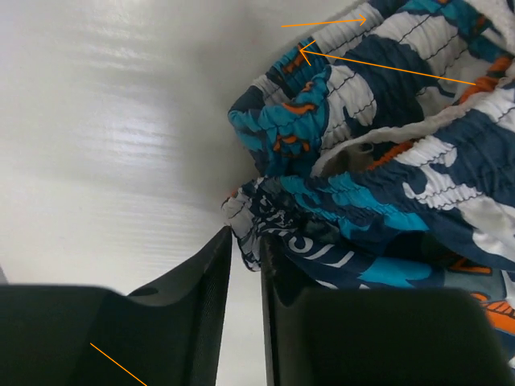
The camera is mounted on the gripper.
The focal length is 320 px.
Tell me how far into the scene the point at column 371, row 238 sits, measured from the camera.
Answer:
12.1 centimetres
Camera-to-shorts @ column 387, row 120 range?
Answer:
10.5 centimetres
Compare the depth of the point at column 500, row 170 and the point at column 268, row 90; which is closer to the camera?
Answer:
The point at column 500, row 170
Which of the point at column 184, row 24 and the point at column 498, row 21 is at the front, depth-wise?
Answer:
The point at column 498, row 21
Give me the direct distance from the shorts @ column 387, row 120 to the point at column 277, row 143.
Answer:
3.7 centimetres
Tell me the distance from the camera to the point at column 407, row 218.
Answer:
10.1 centimetres
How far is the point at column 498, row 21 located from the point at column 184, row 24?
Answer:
9.4 centimetres
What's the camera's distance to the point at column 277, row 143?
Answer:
11.2 centimetres
